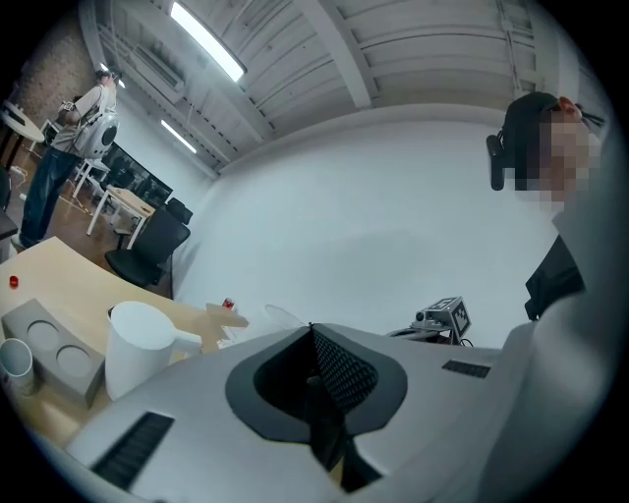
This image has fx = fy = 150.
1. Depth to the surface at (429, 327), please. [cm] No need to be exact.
approximately 21 centimetres
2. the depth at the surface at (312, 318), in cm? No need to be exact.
approximately 55 centimetres
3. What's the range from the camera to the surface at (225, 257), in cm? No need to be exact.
approximately 115 centimetres
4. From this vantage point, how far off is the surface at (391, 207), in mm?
approximately 613 millimetres
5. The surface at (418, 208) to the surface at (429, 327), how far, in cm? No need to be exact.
approximately 52 centimetres
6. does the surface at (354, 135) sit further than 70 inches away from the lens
no
